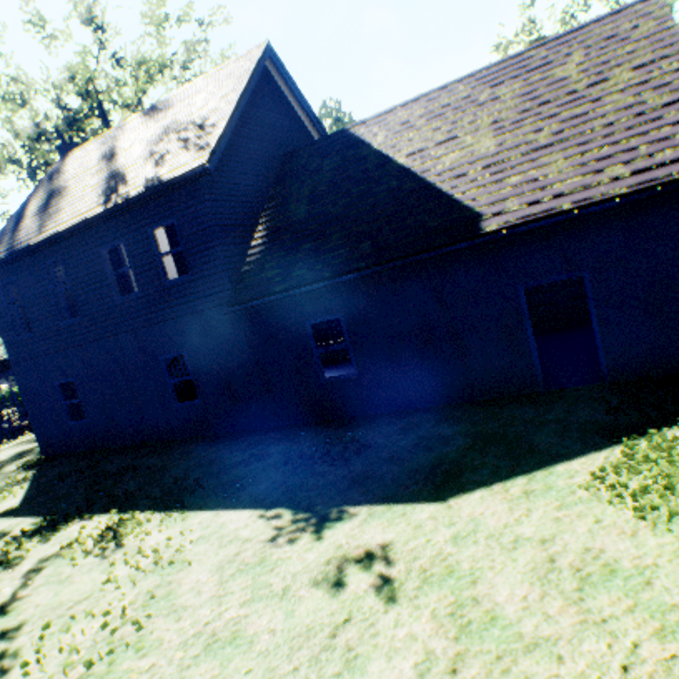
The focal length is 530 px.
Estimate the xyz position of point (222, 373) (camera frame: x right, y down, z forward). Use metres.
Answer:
(-3.31, 0.96, 14.54)

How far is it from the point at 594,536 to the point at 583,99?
1010cm

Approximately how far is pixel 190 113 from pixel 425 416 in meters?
11.9

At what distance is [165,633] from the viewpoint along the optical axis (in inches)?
222

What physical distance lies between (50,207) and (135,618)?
16.1 m

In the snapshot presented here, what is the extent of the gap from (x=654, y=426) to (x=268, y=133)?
14.0 meters

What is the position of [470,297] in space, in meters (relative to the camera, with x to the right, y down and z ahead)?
(2.70, -0.87, 11.59)

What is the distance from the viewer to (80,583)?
737 centimetres

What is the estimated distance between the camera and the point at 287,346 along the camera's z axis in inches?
534

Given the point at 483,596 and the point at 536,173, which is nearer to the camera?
the point at 483,596

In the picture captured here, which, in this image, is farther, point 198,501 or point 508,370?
point 508,370

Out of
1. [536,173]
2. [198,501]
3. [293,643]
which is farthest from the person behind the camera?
[536,173]

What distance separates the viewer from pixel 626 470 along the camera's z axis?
690 cm

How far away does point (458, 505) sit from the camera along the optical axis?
23.5 ft

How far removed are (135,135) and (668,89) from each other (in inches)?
604

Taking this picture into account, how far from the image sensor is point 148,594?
259 inches

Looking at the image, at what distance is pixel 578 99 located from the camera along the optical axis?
12.4 meters

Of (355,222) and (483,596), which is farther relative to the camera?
(355,222)

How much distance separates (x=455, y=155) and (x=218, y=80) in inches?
347

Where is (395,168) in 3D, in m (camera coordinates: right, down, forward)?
(1.36, -4.37, 14.14)

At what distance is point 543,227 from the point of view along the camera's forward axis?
1046 cm

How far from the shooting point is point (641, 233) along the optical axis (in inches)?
403

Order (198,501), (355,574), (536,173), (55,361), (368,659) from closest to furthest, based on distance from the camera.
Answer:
(368,659)
(355,574)
(198,501)
(536,173)
(55,361)
